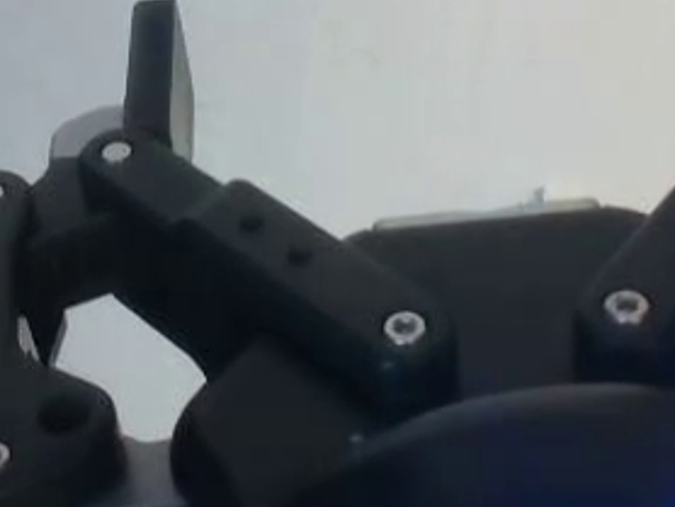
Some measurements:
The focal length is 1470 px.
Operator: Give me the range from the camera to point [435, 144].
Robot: 0.611 metres
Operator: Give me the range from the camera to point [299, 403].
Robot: 0.141 metres
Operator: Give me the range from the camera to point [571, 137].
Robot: 0.611 metres
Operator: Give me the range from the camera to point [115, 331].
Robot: 0.702 metres
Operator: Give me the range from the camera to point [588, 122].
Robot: 0.605 metres
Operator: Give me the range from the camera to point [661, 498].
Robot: 0.113 metres
